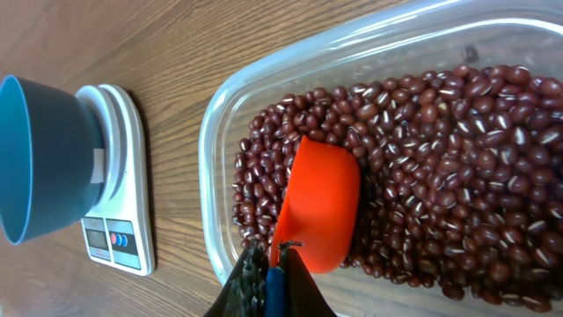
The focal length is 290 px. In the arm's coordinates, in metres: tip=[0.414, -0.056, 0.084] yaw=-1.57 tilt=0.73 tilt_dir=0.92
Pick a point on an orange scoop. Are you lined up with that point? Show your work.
Orange scoop: at (318, 217)
Spot straight below the gripper: (317, 242)
Gap right in the picture ≈ 0.000 m
Gap up in the picture ≈ 0.011 m
Picture right, in the arm's axes = (cos(yaw), sin(yaw)) = (cos(-1.57), sin(-1.57)) = (0.001, -1.000)
Picture up, in the arm's axes = (-sin(yaw), cos(yaw)) = (1.000, 0.001)
Move = gap right · picture right + gap up · picture up = 0.000 · (0.001, -1.000) + 0.011 · (1.000, 0.001) = (0.011, 0.000) m
Target = tip + move = (0.414, -0.056) + (0.011, 0.000) = (0.425, -0.056) m
Length of the move = √(0.011² + 0.000²) = 0.011 m
Lined up (within 0.02 m)? 0.011 < 0.02, so yes
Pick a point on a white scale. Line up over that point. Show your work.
White scale: at (116, 223)
Spot straight below the gripper: (317, 242)
Gap right in the picture ≈ -0.285 m
Gap up in the picture ≈ -0.044 m (measured parallel to the ground, though from here the point appears above the landing spot)
Picture right, in the arm's axes = (cos(yaw), sin(yaw)) = (cos(-1.57), sin(-1.57)) = (0.001, -1.000)
Picture up, in the arm's axes = (-sin(yaw), cos(yaw)) = (1.000, 0.001)
Move = gap right · picture right + gap up · picture up = -0.285 · (0.001, -1.000) + (-0.044) · (1.000, 0.001) = (-0.044, 0.285) m
Target = tip + move = (0.414, -0.056) + (-0.044, 0.285) = (0.370, 0.229) m
Length of the move = √((-0.044)² + 0.285²) = 0.288 m
Already lined up (within 0.02 m)? 0.288 ≥ 0.02, so no
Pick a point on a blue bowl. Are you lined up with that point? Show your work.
Blue bowl: at (51, 143)
Spot straight below the gripper: (317, 242)
Gap right in the picture ≈ -0.248 m
Gap up in the picture ≈ 0.044 m
Picture right, in the arm's axes = (cos(yaw), sin(yaw)) = (cos(-1.57), sin(-1.57)) = (0.001, -1.000)
Picture up, in the arm's axes = (-sin(yaw), cos(yaw)) = (1.000, 0.001)
Move = gap right · picture right + gap up · picture up = -0.248 · (0.001, -1.000) + 0.044 · (1.000, 0.001) = (0.044, 0.248) m
Target = tip + move = (0.414, -0.056) + (0.044, 0.248) = (0.458, 0.192) m
Length of the move = √(0.044² + 0.248²) = 0.252 m
Lined up (within 0.02 m)? 0.252 ≥ 0.02, so no
